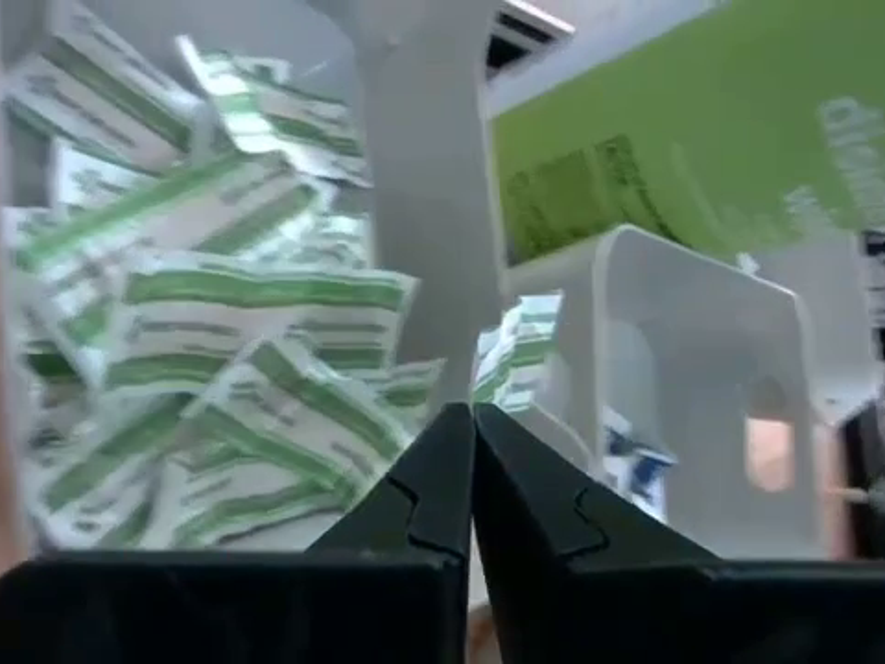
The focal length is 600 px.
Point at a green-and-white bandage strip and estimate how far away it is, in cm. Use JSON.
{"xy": [203, 303], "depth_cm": 13.4}
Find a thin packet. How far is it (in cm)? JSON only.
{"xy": [220, 203], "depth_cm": 15.6}
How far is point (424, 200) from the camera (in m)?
0.208
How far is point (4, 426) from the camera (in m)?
0.145
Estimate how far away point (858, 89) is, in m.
0.158
